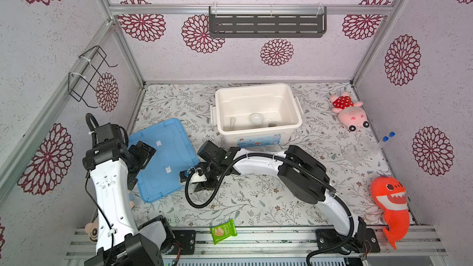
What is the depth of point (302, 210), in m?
0.82
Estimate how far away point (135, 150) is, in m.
0.69
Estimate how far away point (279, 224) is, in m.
0.80
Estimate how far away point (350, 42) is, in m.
1.10
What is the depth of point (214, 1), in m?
0.93
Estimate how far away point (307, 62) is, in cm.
119.9
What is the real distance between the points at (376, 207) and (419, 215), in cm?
18.1
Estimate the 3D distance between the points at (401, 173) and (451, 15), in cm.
62.4
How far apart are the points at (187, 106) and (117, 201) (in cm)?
72.4
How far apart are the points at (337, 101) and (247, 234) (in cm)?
71.7
